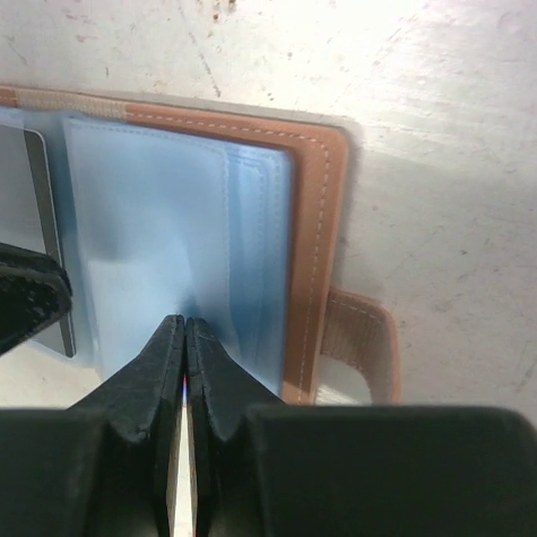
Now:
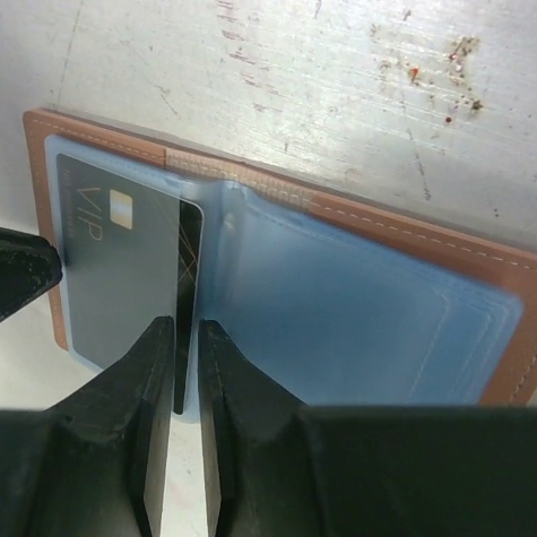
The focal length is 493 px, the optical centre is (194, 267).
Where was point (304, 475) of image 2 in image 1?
on the gripper
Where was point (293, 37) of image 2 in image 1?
out of view
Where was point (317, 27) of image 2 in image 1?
out of view
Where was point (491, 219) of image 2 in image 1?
[268, 104]
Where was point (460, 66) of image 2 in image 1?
out of view
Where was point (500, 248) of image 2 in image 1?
[275, 127]
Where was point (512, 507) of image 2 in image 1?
on the gripper
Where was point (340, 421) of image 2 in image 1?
on the gripper
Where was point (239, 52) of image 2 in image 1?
out of view
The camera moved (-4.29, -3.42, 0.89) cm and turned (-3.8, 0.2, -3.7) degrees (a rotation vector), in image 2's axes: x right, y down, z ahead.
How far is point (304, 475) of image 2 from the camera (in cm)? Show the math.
In image 1: it moves with the camera, so can't triangulate
Depth by eye ≈ 3.5 cm
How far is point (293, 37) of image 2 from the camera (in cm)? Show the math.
In image 1: out of view, so can't triangulate
Depth by eye ≈ 10.8 cm
